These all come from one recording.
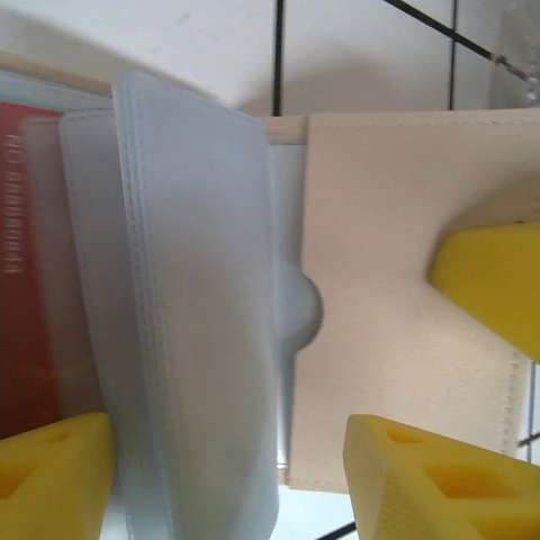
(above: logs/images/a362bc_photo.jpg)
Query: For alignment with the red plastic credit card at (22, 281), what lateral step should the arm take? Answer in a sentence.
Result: The TCP must translate sideways to align with the red plastic credit card at (22, 281), by 4.2 centimeters left.
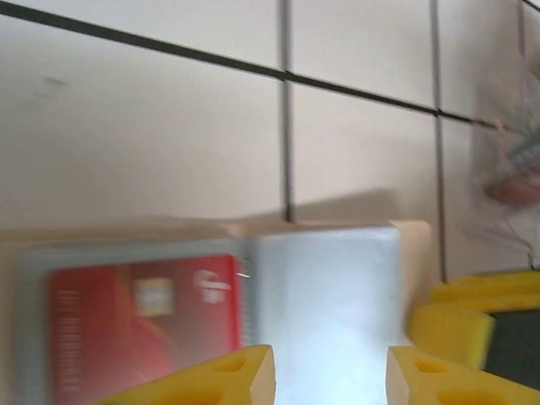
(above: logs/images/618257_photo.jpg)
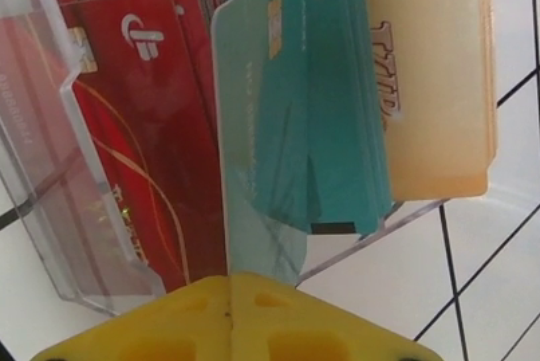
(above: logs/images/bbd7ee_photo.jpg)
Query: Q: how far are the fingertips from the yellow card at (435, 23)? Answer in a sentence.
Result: The yellow card at (435, 23) is located 8.8 centimeters from the end effector's fingertips.
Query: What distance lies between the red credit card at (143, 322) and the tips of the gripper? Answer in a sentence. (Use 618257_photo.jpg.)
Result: The red credit card at (143, 322) is located 6.0 centimeters from the end effector's fingertips.
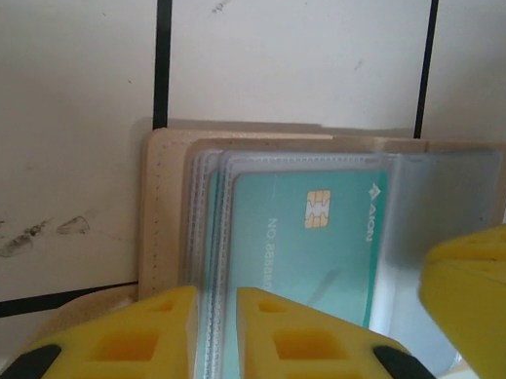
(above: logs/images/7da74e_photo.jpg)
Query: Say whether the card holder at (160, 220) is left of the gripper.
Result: yes
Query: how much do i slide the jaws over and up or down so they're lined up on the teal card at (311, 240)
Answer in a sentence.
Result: To aim the arm at the teal card at (311, 240), jog it 2.8 centimeters right and 0.2 centimeters up.
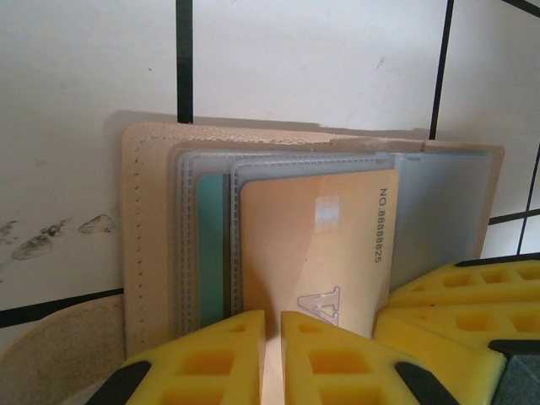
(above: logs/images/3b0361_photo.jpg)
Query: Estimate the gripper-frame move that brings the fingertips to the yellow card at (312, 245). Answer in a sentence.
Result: Reaching the yellow card at (312, 245) means the fingers travel 1.1 centimeters right, 1.8 centimeters up and 1.4 centimeters forward.
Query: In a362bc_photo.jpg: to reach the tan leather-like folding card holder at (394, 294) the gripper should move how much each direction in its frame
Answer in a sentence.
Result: Relative to the gripper's fingertips, the tan leather-like folding card holder at (394, 294) is positioned 4.5 centimeters right, 1.4 centimeters up and 3.6 centimeters forward.
